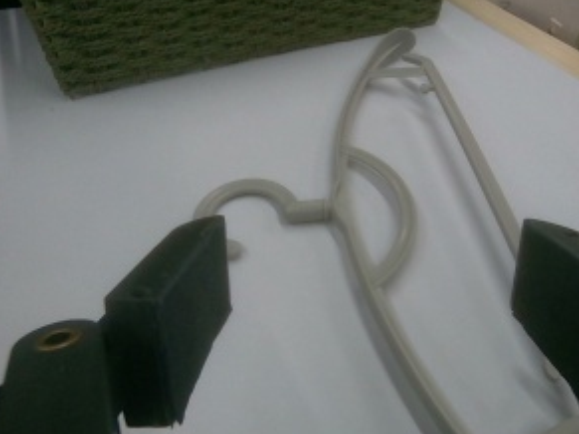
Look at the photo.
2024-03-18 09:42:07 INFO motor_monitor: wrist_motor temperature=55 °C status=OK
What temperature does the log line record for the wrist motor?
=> 55 °C
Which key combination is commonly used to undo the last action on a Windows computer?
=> Ctrl+Z is commonly used to undo the last action.
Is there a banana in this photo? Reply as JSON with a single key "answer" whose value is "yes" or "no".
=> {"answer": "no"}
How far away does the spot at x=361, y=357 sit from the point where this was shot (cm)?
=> 20.8cm
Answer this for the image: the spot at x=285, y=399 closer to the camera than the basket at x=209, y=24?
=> yes
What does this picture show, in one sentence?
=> A pale grey plastic clothes hanger lies on a white surface between dark gripper fingers, with a green woven basket behind it.
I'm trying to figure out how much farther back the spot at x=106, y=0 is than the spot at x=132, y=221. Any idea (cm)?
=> 5.3cm
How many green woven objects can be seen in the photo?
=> Just one
